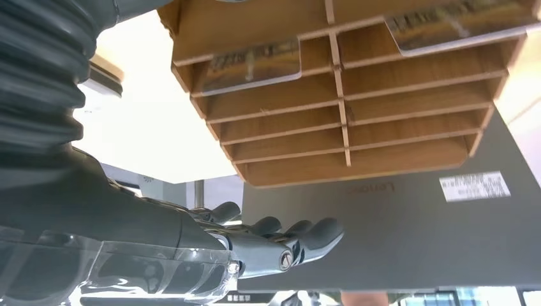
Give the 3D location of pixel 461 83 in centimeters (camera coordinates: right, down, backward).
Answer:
(14.0, -5.1, -20.8)

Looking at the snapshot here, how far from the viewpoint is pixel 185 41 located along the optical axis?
0.672ft

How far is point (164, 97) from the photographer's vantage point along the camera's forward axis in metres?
0.39

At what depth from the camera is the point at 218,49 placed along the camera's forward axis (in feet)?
0.62

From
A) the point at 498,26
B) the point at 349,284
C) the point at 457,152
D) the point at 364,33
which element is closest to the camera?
the point at 498,26

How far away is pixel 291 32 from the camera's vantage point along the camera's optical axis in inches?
6.86

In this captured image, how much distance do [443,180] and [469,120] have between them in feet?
0.51

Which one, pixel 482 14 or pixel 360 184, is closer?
pixel 482 14

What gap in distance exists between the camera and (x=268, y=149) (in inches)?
10.49

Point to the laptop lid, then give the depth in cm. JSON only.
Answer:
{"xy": [408, 217], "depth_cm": 34.7}

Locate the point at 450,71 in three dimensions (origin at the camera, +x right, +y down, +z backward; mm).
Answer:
(120, -54, -189)

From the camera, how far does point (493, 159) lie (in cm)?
35.2

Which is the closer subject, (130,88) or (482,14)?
(482,14)

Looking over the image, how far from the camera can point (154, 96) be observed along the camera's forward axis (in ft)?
1.26

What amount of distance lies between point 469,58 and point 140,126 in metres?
0.45

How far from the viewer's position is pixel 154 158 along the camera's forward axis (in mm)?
619

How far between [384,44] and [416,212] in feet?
0.81

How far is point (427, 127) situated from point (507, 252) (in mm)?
195
